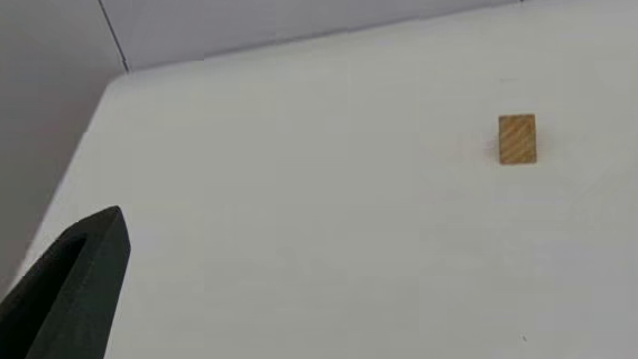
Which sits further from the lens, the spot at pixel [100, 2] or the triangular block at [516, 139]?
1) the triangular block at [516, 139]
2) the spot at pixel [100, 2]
2)
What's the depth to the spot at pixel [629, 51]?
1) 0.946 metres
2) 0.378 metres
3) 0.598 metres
3)
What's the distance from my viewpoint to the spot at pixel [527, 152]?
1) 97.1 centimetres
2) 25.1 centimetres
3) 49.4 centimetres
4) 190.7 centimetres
3)
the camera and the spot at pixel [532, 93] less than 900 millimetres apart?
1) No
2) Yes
2)
